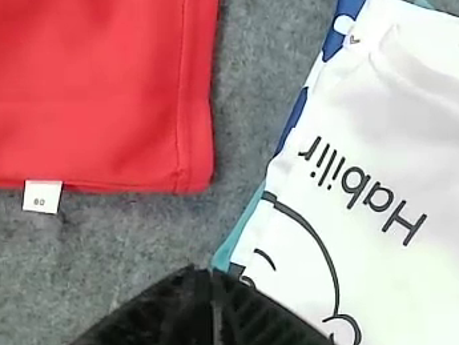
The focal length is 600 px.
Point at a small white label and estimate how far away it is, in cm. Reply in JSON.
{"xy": [40, 199], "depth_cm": 26.8}
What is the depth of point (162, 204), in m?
0.301
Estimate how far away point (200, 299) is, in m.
0.127
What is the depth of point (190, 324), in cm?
12.3
